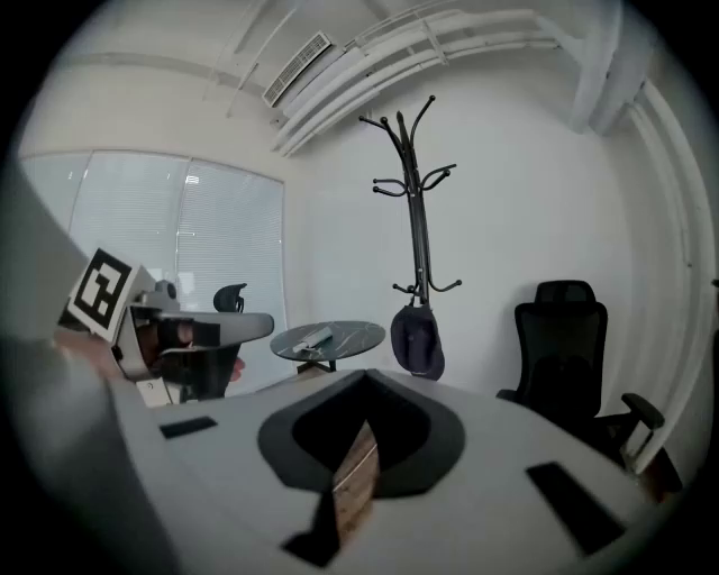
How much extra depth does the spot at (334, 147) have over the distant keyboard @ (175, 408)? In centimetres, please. I'd need a view that shows the distant keyboard, and this one doesn't.
